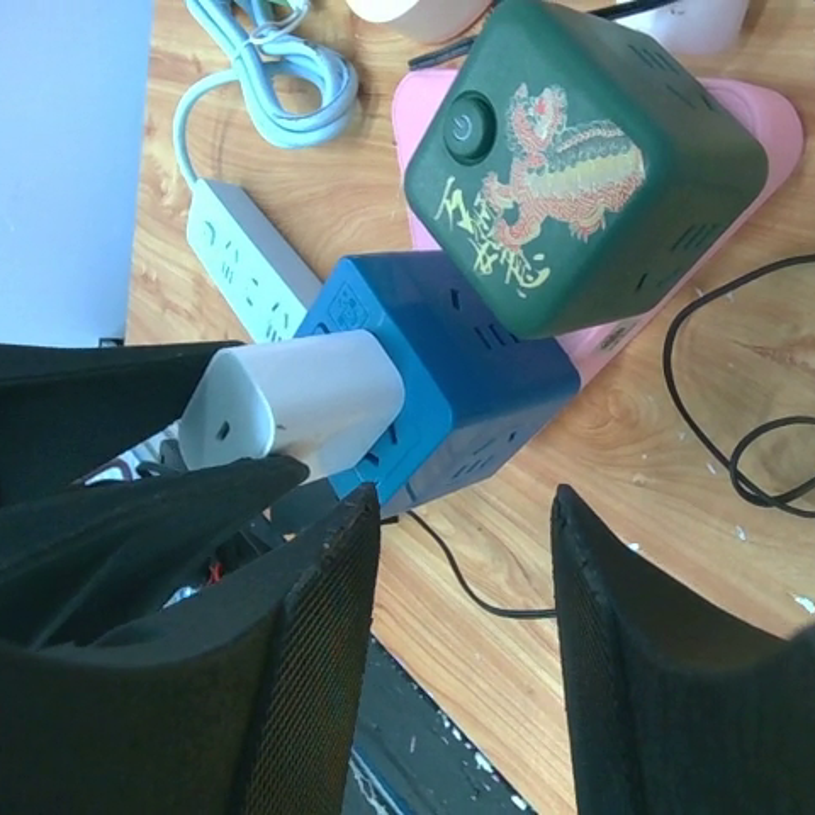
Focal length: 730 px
**Which would a lidar pulse from the camera bounce back from sooner: the green charger plug at column 588, row 170 or the white power strip at column 269, row 284?**
the green charger plug

**Does the white power strip at column 269, row 284 miss out on being the less distant of it and the green charger plug at column 588, row 170 from the lens?**
yes

**If a robot misplaced the green charger plug at column 588, row 170 onto the white power strip at column 269, row 284's location, which direction in the image fixes it, right or left?**
right

**If you push the green charger plug at column 588, row 170 toward the centre of the photo, on which side of it are you, left or right?**
right

